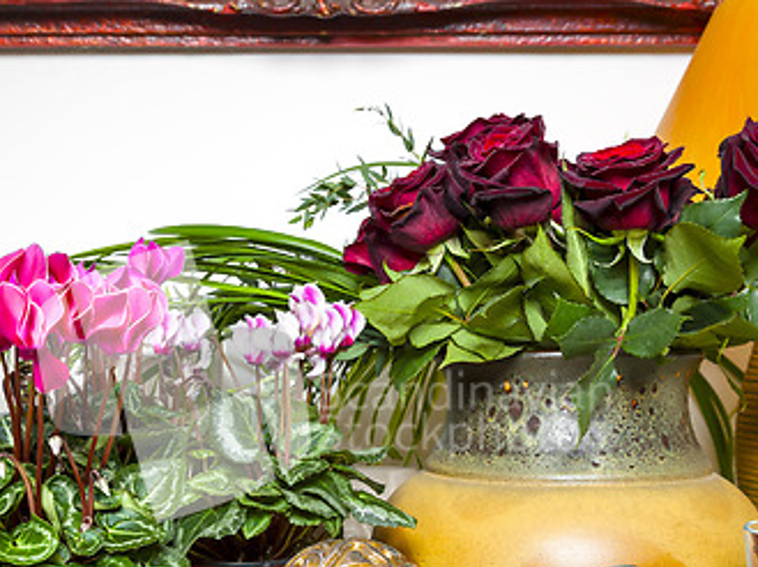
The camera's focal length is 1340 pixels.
The glazed pot with speckles at (581, 499) has a depth from the camera of 0.833 meters.
The rose bouquet at (554, 256) has a depth from the camera of 0.808 meters.
Pixel (431, 275) has a depth from the camera of 0.851 meters.
Pixel (196, 367) has a depth from the camera of 0.894 meters.
Pixel (584, 395) has a depth from the camera of 0.821 meters.
Pixel (279, 487) has a depth from the camera of 0.828 meters.
